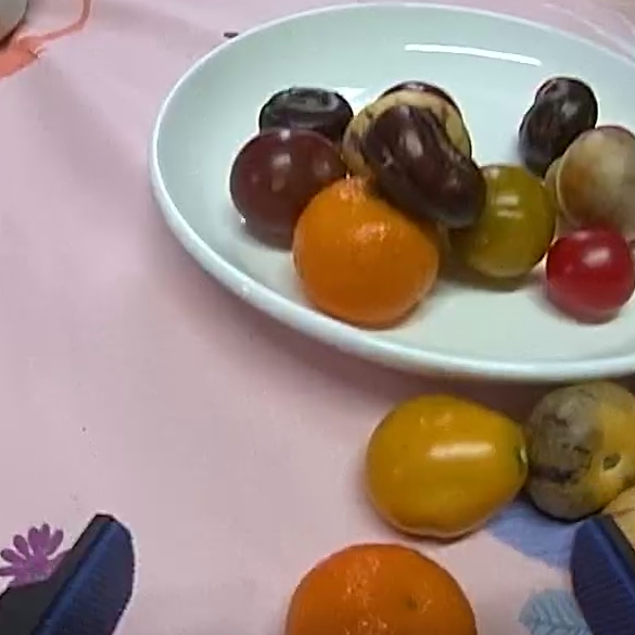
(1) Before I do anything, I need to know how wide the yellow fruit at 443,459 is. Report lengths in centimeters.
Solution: 4.1 cm
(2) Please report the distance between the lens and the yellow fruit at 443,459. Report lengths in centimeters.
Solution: 16.3 cm
